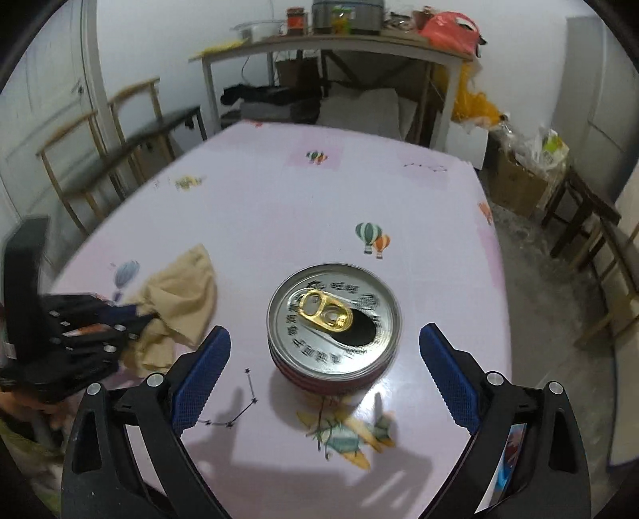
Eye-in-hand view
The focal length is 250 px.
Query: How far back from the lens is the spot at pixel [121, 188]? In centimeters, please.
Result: Approximately 103.5 cm.
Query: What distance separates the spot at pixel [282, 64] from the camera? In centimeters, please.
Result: Approximately 136.5 cm.
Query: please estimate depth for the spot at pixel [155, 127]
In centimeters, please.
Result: Approximately 103.4 cm.
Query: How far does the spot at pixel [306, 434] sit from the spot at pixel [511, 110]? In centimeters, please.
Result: Approximately 225.6 cm.
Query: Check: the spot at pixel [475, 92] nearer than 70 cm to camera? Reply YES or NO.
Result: NO.
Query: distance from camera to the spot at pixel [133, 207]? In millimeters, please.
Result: Approximately 338 mm.
